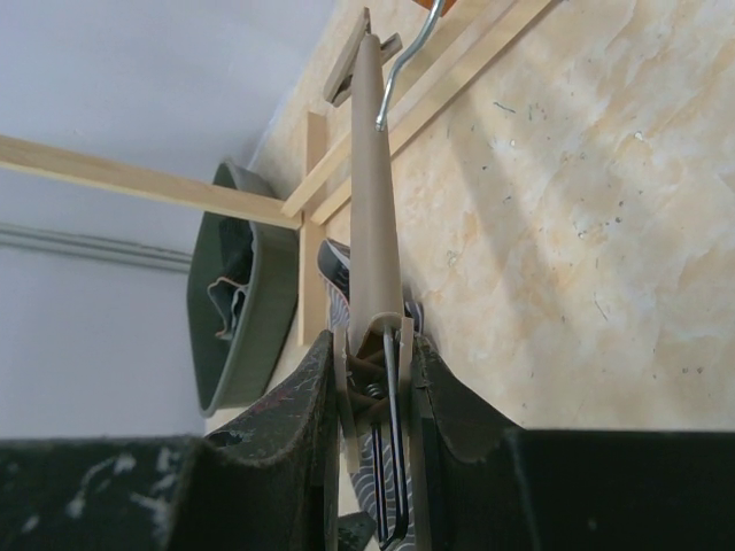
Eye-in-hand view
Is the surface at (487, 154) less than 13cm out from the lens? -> no
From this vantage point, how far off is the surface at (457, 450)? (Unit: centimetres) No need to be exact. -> 7cm or so.
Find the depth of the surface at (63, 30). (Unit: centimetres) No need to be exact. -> The surface at (63, 30) sits about 63cm away.
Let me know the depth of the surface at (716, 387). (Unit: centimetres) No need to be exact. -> It's roughly 18cm from the lens.
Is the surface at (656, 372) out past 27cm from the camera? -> no
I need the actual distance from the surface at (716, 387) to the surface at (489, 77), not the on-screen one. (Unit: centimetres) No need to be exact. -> Roughly 23cm in a straight line.
